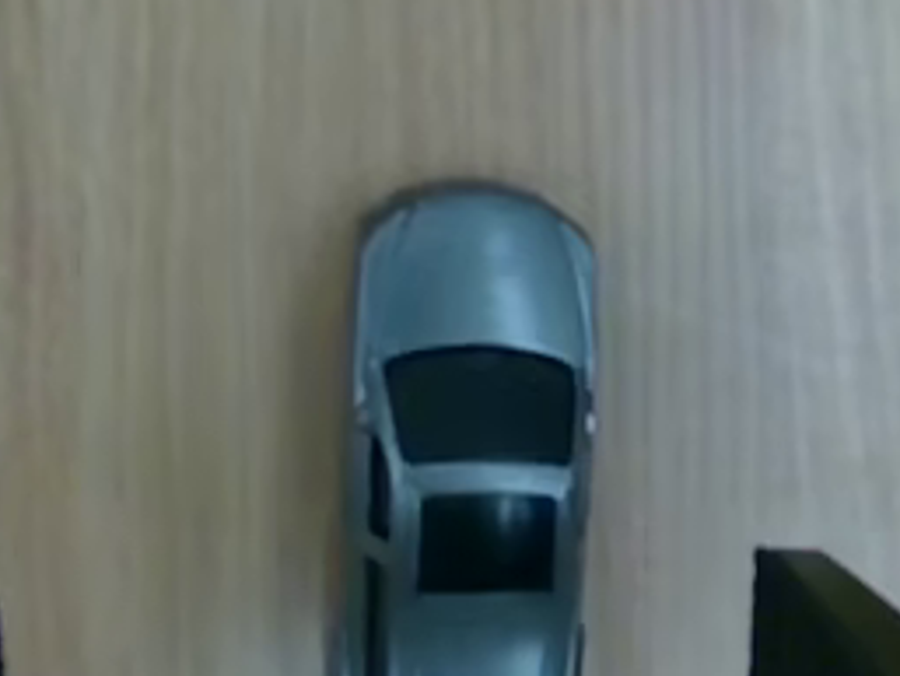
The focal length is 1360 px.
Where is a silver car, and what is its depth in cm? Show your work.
Pixel: (467, 499)
Opposite edges: (348, 496), (586, 512)
Size in pixels = √((586 − 348)² + (512 − 496)²) = 239 px
Physical size ≈ 2.4 cm
Distance from the camera = focal length × physical size / size in pixels = 1360 × 2.4 / 239 = 13.7 cm
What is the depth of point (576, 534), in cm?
13.8
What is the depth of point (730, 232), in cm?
16.1
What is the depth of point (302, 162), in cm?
15.2
